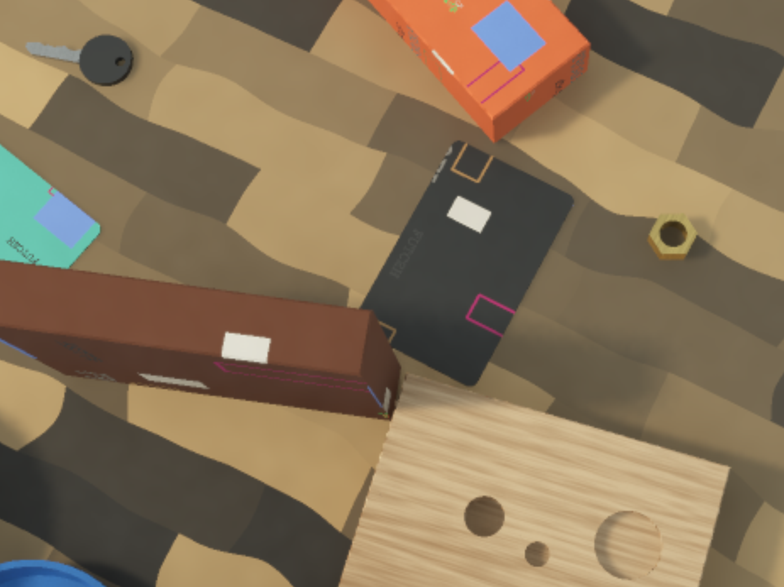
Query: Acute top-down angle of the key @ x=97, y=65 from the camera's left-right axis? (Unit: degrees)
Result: 3
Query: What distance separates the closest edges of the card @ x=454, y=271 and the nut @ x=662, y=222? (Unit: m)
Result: 0.03
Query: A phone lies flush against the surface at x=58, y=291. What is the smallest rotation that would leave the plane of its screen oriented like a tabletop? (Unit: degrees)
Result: 0
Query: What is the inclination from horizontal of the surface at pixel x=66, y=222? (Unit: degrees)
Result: 0
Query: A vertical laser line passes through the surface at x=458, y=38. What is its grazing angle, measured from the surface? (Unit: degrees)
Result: 90
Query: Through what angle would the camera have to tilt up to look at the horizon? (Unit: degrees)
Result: 75
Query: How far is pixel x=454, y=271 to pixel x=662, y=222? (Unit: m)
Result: 0.08
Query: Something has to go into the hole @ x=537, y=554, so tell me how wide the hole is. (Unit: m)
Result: 0.01
